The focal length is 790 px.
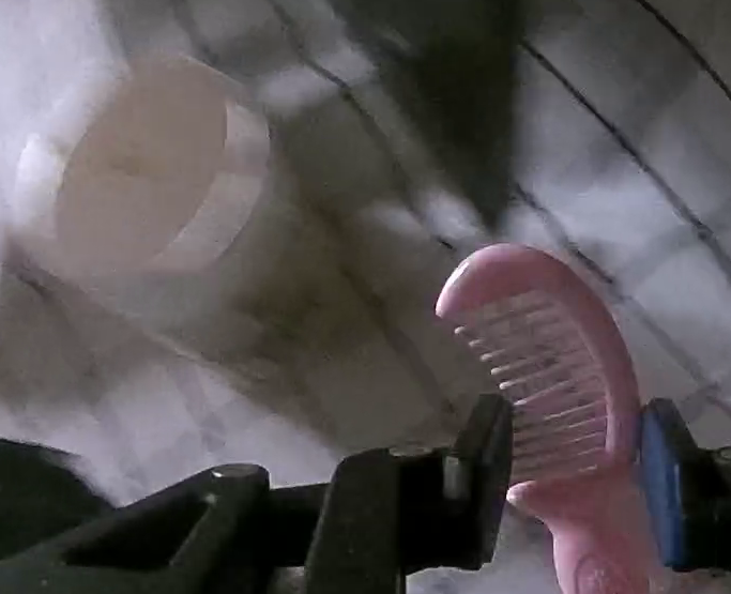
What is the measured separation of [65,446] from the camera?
0.32 metres

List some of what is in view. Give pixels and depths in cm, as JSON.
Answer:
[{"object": "pink comb", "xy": [561, 363], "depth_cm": 14.1}]

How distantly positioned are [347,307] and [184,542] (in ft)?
0.77

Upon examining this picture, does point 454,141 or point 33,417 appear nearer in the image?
point 454,141

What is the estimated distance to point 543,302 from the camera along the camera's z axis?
0.14 m

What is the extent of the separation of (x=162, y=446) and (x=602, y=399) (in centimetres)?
21.9

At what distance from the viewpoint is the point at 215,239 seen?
0.22m

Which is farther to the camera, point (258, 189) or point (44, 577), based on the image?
point (258, 189)

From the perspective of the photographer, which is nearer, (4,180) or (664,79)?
(664,79)

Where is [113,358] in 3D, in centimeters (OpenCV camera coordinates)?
(-11.0, 2.7, 33.3)

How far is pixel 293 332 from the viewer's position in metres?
0.28

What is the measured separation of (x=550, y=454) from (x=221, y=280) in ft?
0.39

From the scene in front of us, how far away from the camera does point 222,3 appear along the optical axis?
0.34m

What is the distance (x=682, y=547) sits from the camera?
8.7 cm

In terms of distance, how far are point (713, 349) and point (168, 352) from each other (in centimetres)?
21.4

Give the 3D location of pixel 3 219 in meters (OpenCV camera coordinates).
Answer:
(-0.168, -0.031, 0.337)

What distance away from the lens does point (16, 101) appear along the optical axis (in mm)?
351

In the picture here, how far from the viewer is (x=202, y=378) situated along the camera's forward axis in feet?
1.05
